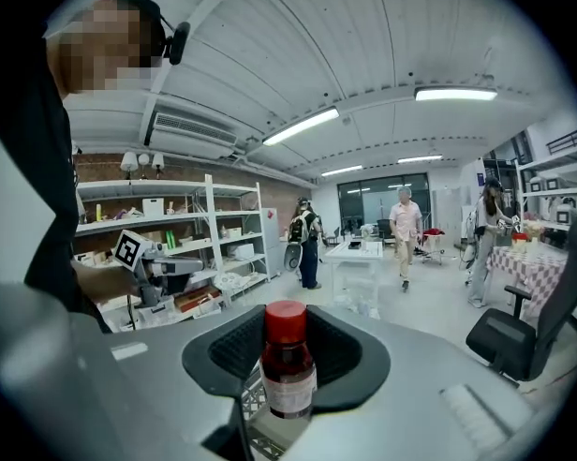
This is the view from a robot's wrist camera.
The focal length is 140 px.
1. What's the range from the camera to pixel (221, 266)?
Approx. 1.98 m
2. What's the range from the camera to pixel (403, 217)?
Approx. 1.92 m
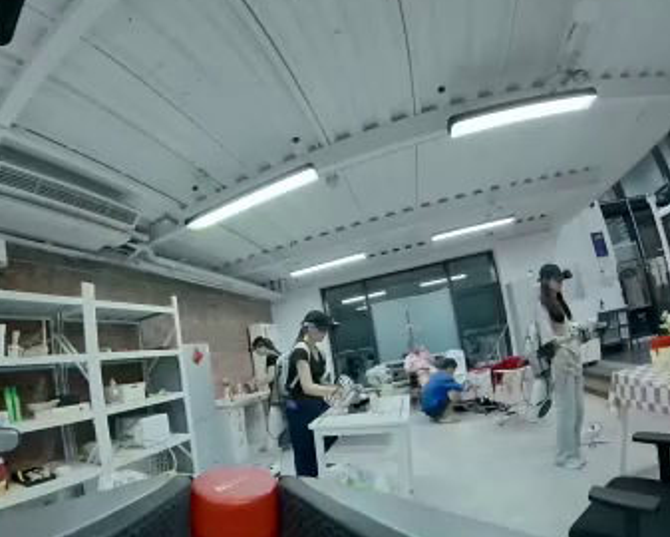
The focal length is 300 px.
3. What's the range from the camera to pixel (68, 492)?
Approx. 1.33 m
4. What's the range from the camera to pixel (60, 279)?
Approx. 2.04 m
